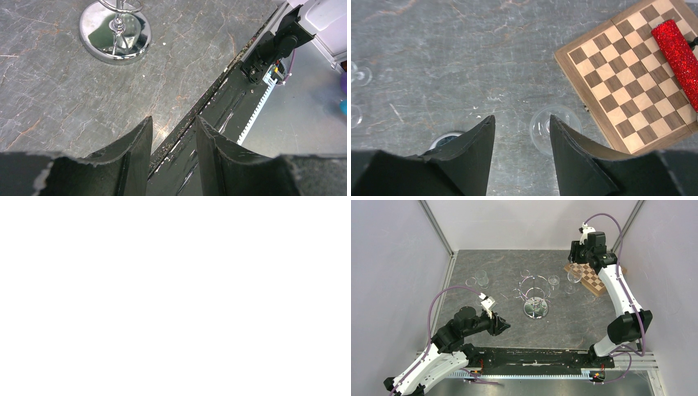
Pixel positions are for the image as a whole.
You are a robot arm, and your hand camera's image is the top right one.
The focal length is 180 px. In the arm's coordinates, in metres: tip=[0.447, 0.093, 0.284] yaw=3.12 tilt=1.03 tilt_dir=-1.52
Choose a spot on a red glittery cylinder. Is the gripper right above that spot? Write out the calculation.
Red glittery cylinder: pixel (678, 53)
Spot straight below the gripper: (538, 122)
Error right in the image ≈ 0.273 m
Error up in the image ≈ 0.127 m
Image right, in the arm's axes = (cos(yaw), sin(yaw)) = (cos(3.12), sin(3.12)) = (-1.000, 0.022)
Image up, in the arm's axes = (-sin(yaw), cos(yaw)) = (-0.022, -1.000)
Move = error right × image right + error up × image up = 0.273 × (-1.000, 0.022) + 0.127 × (-0.022, -1.000) = (-0.276, -0.121) m
Goal = tip + move = (0.447, 0.093) + (-0.276, -0.121) = (0.171, -0.028) m
Distance to move = √((-0.276)² + (-0.121)²) = 0.301 m
Lined up (within 0.02 m)? 0.301 ≥ 0.02, so no
